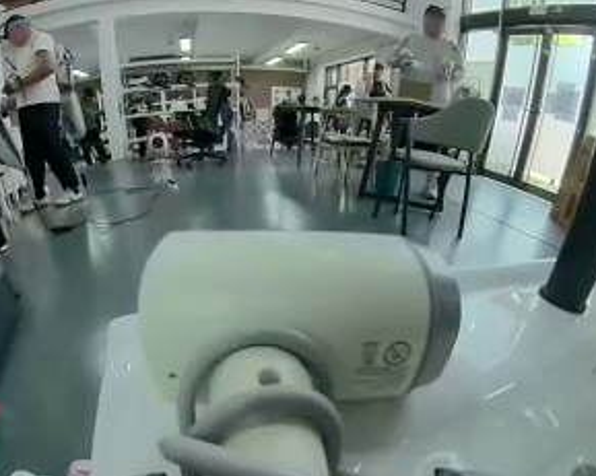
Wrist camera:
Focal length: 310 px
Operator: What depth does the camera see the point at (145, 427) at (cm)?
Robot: roughly 10.8 cm
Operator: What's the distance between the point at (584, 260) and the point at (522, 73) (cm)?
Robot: roughly 532.6 cm
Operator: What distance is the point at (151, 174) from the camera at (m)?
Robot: roughly 3.278 m
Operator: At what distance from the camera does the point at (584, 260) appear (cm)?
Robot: roughly 20.1 cm
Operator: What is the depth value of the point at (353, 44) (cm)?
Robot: roughly 505.0 cm
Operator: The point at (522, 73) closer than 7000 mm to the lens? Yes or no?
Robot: yes
